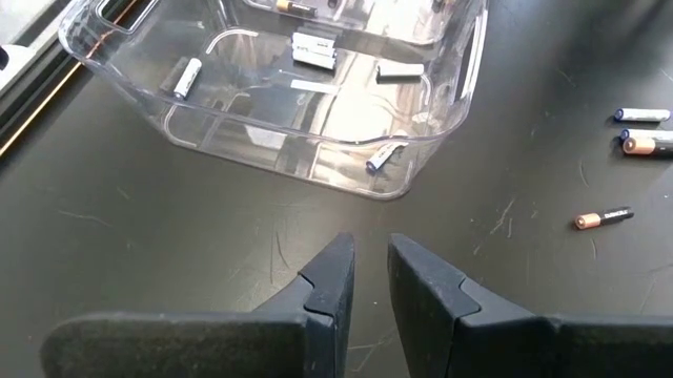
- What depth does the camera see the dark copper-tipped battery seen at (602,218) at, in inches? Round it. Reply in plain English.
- It's about 10 inches away.
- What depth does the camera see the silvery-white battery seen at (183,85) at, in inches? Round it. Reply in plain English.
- It's about 12 inches away.
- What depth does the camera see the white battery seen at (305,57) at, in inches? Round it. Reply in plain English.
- It's about 13 inches away.
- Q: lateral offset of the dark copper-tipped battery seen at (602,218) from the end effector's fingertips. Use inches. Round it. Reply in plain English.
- Around 7 inches right.
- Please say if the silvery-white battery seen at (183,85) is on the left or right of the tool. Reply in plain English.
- Left, that's it.
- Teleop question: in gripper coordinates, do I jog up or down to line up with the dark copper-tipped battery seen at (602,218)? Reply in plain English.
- Move down.
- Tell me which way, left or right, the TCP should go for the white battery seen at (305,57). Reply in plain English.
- Left, judging by the image.
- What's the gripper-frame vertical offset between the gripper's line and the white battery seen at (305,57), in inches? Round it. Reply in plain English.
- Should be 3 inches up.
